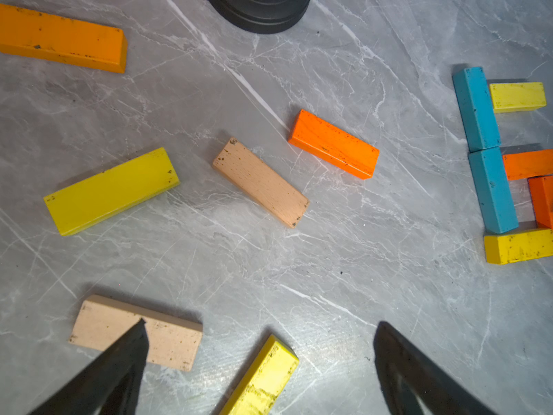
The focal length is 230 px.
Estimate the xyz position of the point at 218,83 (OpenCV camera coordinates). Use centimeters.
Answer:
(-5.4, -10.8, 21.0)

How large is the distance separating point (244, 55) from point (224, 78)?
31mm

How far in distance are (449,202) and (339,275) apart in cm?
15.9

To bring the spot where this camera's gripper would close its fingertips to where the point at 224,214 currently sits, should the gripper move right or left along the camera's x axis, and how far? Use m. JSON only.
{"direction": "left", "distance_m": 0.042}

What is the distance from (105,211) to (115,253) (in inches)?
1.32

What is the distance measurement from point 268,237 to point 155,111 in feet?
0.468

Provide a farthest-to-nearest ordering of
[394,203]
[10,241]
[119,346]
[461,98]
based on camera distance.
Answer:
1. [461,98]
2. [394,203]
3. [10,241]
4. [119,346]

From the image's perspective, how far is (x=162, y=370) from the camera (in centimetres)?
18.4

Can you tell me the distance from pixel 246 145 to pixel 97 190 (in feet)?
0.404

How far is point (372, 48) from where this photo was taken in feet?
0.854

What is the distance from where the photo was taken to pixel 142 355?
8.6 cm

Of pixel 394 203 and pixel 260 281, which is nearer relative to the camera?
pixel 260 281

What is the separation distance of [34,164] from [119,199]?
71 millimetres

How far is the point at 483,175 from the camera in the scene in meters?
0.280

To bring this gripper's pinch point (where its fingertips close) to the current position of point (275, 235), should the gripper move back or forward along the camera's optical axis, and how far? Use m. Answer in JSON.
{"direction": "forward", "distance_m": 0.121}

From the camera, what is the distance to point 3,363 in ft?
0.511

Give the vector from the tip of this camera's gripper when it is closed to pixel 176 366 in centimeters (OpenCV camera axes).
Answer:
(-7.1, 6.4, 7.9)

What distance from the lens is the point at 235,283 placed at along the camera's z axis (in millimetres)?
204

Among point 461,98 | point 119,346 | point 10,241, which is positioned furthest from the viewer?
point 461,98

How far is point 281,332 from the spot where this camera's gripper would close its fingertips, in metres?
0.130

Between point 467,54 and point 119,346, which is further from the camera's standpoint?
point 467,54

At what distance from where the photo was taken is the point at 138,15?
0.194 m

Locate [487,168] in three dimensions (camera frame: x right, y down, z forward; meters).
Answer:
(0.238, -0.041, 0.277)

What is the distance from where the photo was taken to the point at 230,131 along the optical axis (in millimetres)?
211

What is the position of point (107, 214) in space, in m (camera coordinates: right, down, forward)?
(-0.127, 0.005, 0.168)

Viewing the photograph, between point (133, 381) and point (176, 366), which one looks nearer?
point (133, 381)

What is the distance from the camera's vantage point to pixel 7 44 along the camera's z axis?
0.156 metres
